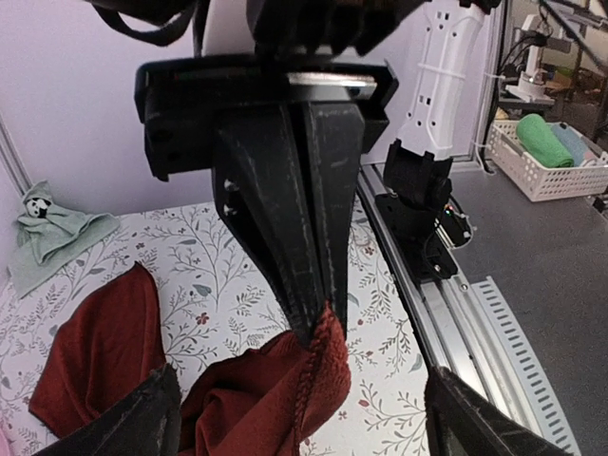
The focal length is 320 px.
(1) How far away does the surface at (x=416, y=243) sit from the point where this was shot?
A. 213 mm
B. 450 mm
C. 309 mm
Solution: B
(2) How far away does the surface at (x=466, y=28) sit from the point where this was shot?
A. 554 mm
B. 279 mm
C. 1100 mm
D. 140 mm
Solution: B
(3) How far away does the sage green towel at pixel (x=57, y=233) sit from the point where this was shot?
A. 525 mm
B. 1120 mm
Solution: A
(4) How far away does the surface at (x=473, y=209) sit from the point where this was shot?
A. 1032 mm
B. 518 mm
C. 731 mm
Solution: B
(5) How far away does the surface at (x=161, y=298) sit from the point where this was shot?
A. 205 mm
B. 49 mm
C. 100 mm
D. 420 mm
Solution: D
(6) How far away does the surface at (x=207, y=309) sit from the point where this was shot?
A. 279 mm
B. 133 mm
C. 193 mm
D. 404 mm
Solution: D
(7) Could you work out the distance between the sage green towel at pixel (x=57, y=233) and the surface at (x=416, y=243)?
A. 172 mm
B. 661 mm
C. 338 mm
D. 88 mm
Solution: B
